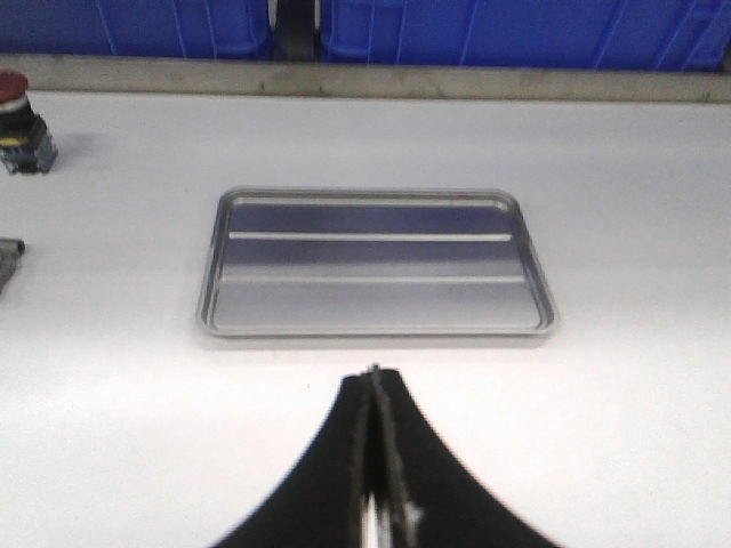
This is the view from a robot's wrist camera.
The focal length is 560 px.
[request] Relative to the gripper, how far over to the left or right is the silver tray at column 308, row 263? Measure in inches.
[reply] Left by 1.7 in
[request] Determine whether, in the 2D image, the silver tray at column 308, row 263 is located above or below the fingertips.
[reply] Above
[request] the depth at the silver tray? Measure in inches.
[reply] 15.9 in
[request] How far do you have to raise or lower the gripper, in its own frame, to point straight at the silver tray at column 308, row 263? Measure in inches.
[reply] Down by 2.8 in
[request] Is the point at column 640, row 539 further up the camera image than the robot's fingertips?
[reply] No
